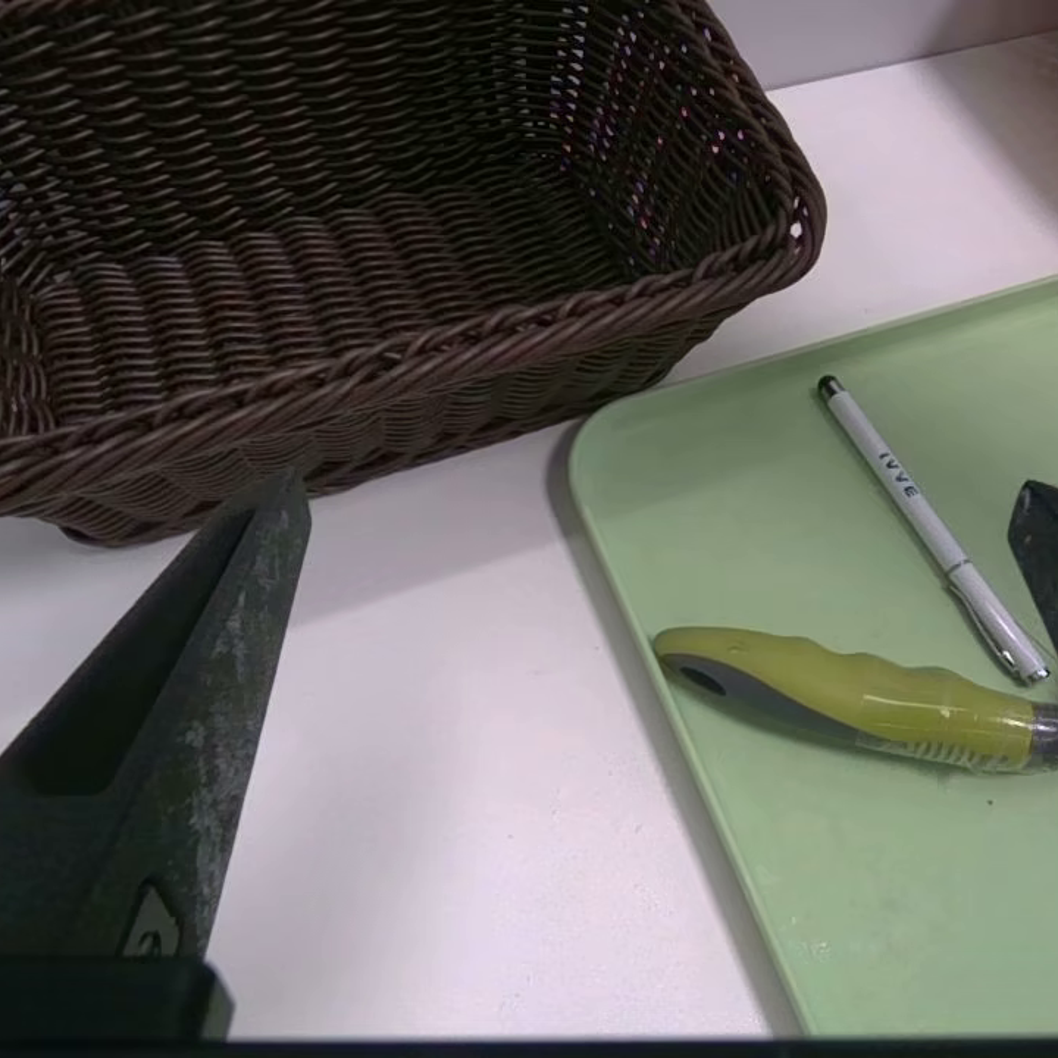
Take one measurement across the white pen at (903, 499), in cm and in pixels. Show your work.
Actual size ≈ 13.6 cm
Edge pixels: (818, 384), (1037, 679)
Size in pixels = √((1037 - 818)² + (679 - 384)²) = 367 px
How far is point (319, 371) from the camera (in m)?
0.257
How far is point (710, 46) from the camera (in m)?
0.322
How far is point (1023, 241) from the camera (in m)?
0.431
